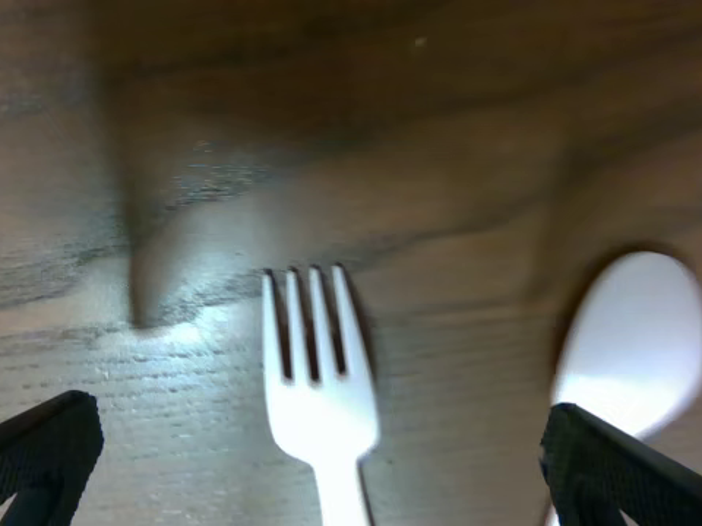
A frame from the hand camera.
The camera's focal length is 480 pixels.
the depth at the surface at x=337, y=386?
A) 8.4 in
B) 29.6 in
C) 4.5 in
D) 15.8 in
C) 4.5 in
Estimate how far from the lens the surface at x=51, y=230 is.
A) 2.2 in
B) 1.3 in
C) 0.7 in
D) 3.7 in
D) 3.7 in
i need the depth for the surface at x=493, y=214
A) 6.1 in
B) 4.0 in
B) 4.0 in
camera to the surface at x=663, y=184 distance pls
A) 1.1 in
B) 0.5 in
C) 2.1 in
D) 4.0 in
D) 4.0 in
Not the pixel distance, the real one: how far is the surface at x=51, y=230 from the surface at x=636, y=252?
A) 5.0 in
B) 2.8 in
A) 5.0 in
